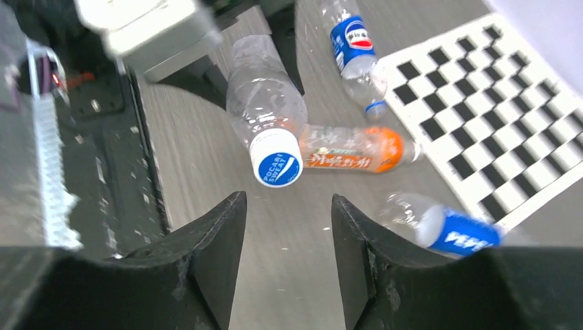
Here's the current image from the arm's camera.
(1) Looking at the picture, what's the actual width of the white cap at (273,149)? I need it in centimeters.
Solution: about 2.9 cm
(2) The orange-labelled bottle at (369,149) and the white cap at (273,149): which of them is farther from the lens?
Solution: the orange-labelled bottle
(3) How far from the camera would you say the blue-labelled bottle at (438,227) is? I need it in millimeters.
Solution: about 355 mm
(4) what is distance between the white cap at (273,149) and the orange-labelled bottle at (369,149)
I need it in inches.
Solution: about 9.6 in
